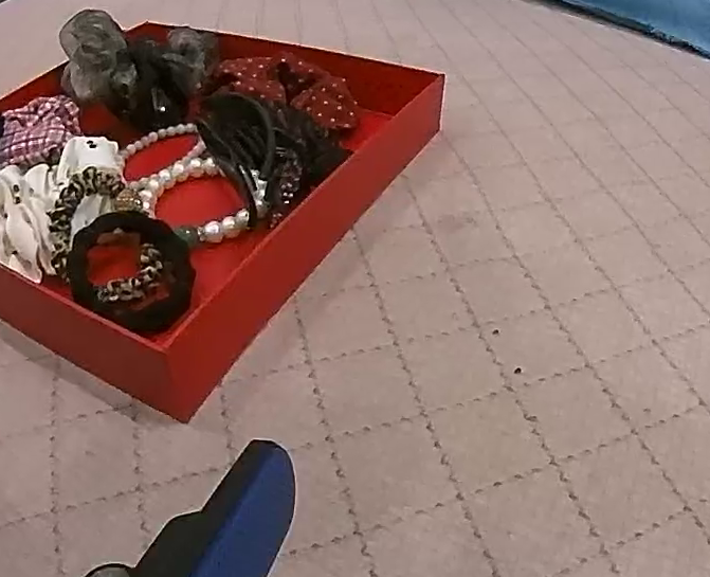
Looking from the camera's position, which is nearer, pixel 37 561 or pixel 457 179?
pixel 37 561

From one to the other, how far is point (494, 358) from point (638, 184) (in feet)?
0.511

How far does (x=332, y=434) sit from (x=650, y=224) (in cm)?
19.1

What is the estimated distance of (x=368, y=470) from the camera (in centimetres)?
19.9

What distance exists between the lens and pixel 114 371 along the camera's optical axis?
218 millimetres

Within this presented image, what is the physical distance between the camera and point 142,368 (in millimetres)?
205

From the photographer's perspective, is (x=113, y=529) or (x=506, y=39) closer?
(x=113, y=529)

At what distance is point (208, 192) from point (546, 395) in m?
0.190

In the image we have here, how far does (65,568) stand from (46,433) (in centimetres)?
5.2

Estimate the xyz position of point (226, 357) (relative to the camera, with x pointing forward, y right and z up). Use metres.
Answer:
(0.227, -0.046, -0.024)

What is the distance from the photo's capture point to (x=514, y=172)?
0.331 m

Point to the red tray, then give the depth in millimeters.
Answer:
[277,281], 247 millimeters

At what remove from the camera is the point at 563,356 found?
234 millimetres

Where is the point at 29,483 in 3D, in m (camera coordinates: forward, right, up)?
(0.199, -0.117, -0.066)

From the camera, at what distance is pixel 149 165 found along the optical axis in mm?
337

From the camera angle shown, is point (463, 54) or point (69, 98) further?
point (463, 54)

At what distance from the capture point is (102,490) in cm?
19.6

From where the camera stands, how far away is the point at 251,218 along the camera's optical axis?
28.0 centimetres
